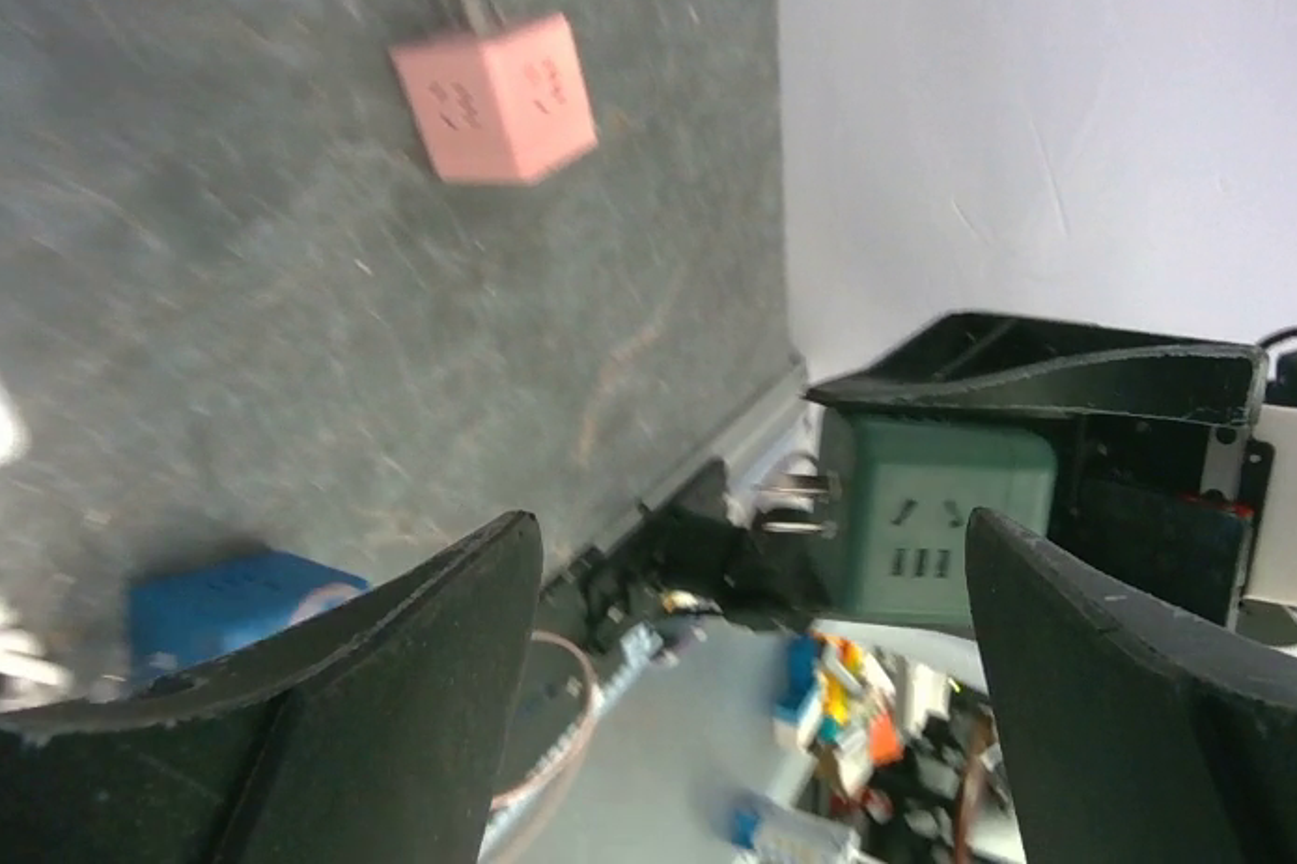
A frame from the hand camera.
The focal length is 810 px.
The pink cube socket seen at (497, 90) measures 8 centimetres across.
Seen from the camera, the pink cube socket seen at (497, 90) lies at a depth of 34 centimetres.
